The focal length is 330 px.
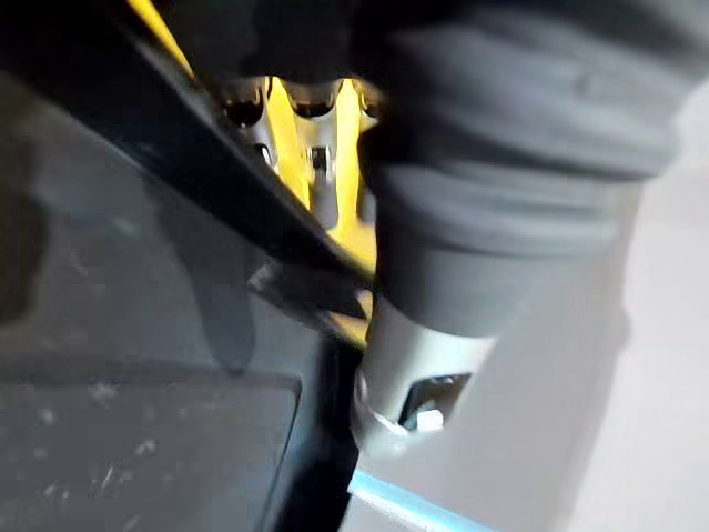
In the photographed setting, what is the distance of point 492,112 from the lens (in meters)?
0.048

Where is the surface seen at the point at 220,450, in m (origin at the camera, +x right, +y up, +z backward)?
(-0.050, -0.069, -0.126)

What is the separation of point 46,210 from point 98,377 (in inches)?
1.58

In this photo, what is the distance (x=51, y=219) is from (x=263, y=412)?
10.6 cm

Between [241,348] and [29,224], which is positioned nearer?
[29,224]

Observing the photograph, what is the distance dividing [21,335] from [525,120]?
9.7cm

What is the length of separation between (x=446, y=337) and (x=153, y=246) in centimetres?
7.9

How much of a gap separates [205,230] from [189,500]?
9.3cm

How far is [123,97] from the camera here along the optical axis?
0.215 feet

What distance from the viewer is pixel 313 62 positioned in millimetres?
72

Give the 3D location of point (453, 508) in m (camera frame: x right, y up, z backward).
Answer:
(0.150, -0.368, -0.495)

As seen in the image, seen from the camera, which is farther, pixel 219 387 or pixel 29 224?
pixel 219 387

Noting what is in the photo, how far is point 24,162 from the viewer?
6.5 cm

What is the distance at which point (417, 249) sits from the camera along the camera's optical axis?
6.1cm

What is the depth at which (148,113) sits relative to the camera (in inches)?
2.72

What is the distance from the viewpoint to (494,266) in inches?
2.36

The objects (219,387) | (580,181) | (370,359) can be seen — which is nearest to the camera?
(580,181)

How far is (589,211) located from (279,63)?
0.227 ft

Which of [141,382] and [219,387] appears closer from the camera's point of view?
[141,382]

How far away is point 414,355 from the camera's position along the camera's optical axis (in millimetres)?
75

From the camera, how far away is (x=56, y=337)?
71 millimetres

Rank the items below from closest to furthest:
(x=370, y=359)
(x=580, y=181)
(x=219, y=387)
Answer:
(x=580, y=181), (x=370, y=359), (x=219, y=387)

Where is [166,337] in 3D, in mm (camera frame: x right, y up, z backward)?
(-55, -21, -99)
